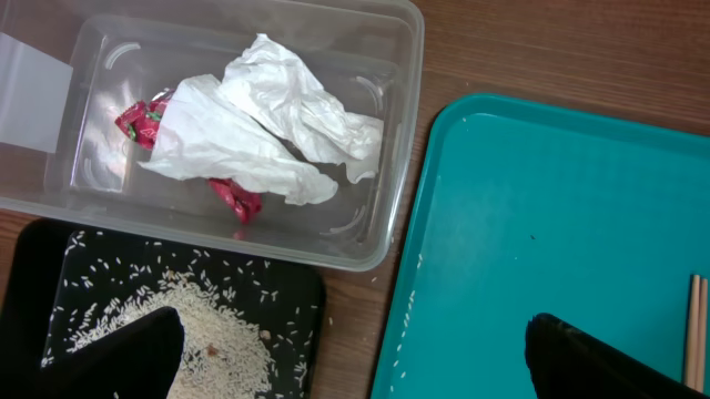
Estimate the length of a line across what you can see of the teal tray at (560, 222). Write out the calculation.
Actual size ≈ 25.3 cm
Opposite edges: (406, 240), (687, 297)
Size in the image = sqrt((687 - 406)^2 + (297 - 240)^2) = 287 px
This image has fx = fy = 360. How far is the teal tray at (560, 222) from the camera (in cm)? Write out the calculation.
Distance = focal length * actual size / size in the image = 360 * 25.3 / 287 = 31.7 cm
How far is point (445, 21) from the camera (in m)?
0.345
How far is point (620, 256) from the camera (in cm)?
32.0
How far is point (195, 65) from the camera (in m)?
0.348
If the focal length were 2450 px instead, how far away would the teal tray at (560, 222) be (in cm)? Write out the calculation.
Distance = focal length * actual size / size in the image = 2450 * 25.3 / 287 = 216.0 cm
